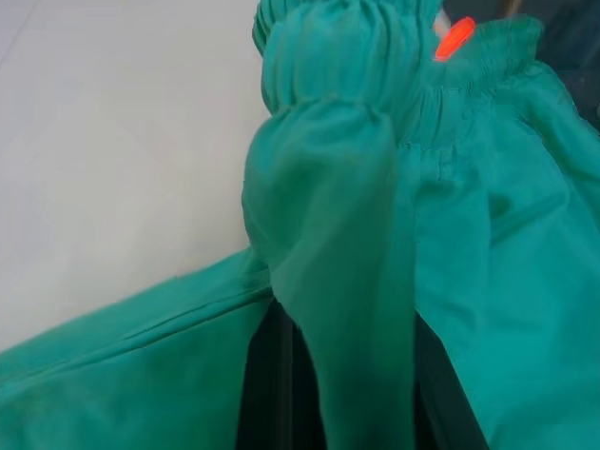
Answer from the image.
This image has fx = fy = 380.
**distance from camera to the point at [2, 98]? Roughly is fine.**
298 millimeters

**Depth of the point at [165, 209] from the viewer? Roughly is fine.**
216 millimeters

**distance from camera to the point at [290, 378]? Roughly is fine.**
61 millimeters

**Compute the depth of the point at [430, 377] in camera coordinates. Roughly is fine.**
64 millimeters

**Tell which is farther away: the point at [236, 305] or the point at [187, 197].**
the point at [187, 197]

